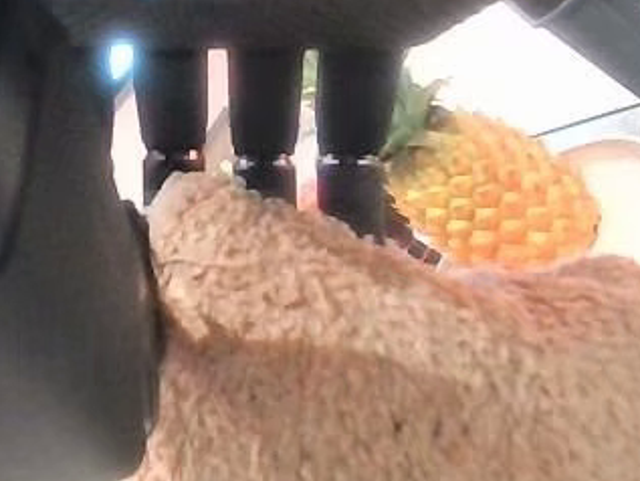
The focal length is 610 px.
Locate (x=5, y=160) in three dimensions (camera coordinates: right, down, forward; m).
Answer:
(-0.032, -0.008, 0.057)

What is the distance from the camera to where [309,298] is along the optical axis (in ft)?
0.32

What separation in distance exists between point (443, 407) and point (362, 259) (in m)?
0.03

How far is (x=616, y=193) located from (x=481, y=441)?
370 millimetres

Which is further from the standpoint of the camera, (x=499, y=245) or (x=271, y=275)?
(x=499, y=245)

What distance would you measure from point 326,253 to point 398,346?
1.8 cm

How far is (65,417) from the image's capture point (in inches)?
3.22

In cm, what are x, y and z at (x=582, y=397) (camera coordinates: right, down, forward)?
(3.8, 2.3, 10.1)

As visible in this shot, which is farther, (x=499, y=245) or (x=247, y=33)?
(x=499, y=245)

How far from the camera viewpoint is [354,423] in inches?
3.82

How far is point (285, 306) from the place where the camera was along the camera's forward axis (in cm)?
9.7

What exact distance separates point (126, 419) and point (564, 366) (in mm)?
67

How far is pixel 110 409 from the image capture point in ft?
0.29

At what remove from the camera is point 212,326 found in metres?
0.10

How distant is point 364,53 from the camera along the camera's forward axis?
0.12 m

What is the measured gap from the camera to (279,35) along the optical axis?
7.5cm

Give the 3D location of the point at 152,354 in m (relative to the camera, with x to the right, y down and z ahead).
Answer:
(-0.027, 0.018, 0.095)

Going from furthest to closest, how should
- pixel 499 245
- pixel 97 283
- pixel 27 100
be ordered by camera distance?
pixel 499 245 > pixel 97 283 > pixel 27 100

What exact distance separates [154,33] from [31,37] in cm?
1.6

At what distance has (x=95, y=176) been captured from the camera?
2.85 inches

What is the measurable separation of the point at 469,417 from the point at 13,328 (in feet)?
0.22

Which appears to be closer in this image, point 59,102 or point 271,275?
point 59,102

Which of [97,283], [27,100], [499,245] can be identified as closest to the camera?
[27,100]
